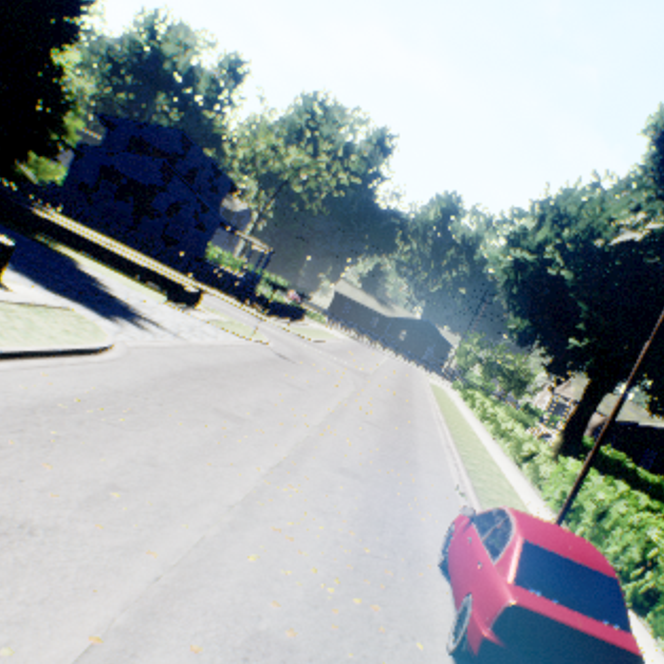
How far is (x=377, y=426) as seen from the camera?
21991mm

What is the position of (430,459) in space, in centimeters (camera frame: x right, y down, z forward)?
(307, 398, 2023)

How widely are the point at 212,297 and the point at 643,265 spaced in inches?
969

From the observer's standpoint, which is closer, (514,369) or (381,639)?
(381,639)

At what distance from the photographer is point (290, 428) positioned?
15.6m

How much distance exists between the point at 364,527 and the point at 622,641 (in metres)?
4.93

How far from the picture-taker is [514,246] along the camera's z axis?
40739 millimetres

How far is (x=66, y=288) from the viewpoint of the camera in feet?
68.2

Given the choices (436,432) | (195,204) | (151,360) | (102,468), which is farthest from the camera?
(195,204)

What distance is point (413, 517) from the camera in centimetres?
1270

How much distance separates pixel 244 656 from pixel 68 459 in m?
3.78

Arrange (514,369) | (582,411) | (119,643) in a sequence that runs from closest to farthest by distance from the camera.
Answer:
(119,643)
(582,411)
(514,369)

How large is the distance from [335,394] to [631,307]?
57.2ft

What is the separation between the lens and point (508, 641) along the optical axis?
650cm

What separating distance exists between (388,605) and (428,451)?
13938 millimetres

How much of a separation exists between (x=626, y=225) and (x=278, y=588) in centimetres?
3060

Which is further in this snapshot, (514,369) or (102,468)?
(514,369)

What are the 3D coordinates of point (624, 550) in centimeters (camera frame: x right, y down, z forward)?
(661, 495, 1402)

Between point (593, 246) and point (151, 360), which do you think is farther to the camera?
point (593, 246)

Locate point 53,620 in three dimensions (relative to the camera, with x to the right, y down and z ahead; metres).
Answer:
(-2.05, 2.19, 5.23)

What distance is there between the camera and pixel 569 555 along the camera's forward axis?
752 centimetres

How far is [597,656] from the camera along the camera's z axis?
6357 millimetres

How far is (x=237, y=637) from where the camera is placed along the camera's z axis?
597 centimetres
